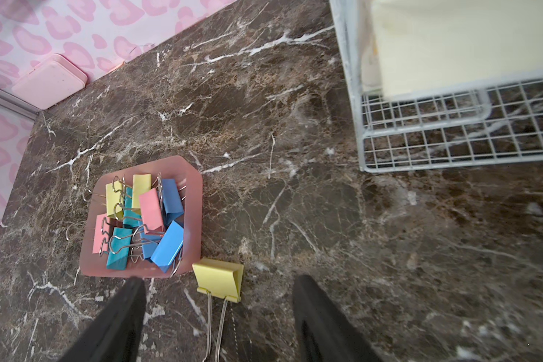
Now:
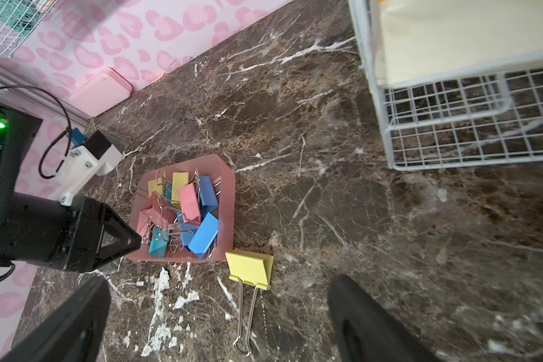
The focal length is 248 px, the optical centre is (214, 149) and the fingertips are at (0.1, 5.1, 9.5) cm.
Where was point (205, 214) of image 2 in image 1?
[168, 222]
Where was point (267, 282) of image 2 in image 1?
[237, 293]
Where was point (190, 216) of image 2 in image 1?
[152, 226]
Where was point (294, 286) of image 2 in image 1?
[265, 297]
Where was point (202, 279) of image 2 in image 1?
[168, 292]
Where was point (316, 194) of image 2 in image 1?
[287, 197]
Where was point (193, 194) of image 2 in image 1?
[155, 201]
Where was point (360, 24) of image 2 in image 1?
[349, 15]
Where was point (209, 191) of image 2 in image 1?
[173, 196]
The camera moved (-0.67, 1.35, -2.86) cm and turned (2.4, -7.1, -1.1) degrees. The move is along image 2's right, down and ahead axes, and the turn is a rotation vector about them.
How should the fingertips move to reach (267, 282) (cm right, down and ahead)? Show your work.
In image 1: (237, 293)
Lens distortion: small
Without the rotation = (237, 293) rotated by (-2.4, 7.1, 1.1) degrees = (267, 311)
Disparity in y = 311 - 282 = 29 px
Pixels from centre = 311 - 149 = 162 px
Depth = (focal length * move down - pixels from centre * move ahead) / disparity = (248 * 1.35 - 162 * (-2.86)) / 29 = (334.8 - (-463.32)) / 29 = 798.12 / 29 = 27.5 cm
Right of the camera ≈ 5.8 cm
Down from the camera ≈ 13.7 cm
From the fingertips = (right, down, depth) - fingertips = (5.8, 13.7, 27.5) - (0.1, 5.1, 9.5) = (5.7, 8.6, 18.0) cm
Between the fingers? no
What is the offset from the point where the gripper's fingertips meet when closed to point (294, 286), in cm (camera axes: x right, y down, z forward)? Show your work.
In image 1: (265, 297)
Lens distortion: small
Without the rotation = (265, 297) rotated by (-2.4, 7.1, 1.1) degrees = (297, 318)
Disparity in y = 318 - 286 = 32 px
Pixels from centre = 318 - 149 = 169 px
Depth = (focal length * move down - pixels from centre * move ahead) / disparity = (248 * 1.35 - 169 * (-2.86)) / 32 = (334.8 - (-483.34)) / 32 = 818.14 / 32 = 25.6 cm
Right of the camera ≈ 8.2 cm
Down from the camera ≈ 13.2 cm
From the fingertips = (right, down, depth) - fingertips = (8.2, 13.2, 25.6) - (0.1, 5.1, 9.5) = (8.1, 8.1, 16.1) cm
Between the fingers? no
